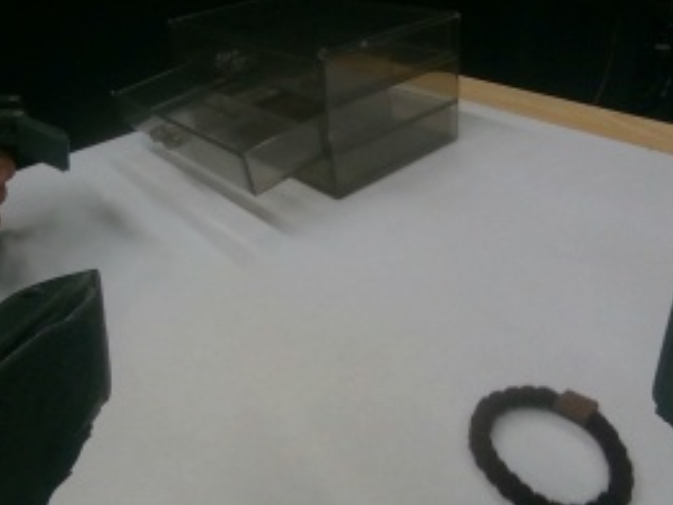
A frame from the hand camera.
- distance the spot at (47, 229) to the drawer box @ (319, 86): 9.4 inches
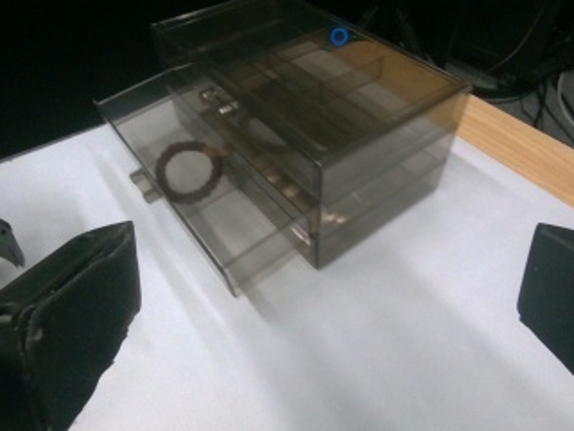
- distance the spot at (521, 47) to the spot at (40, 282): 63.1 inches
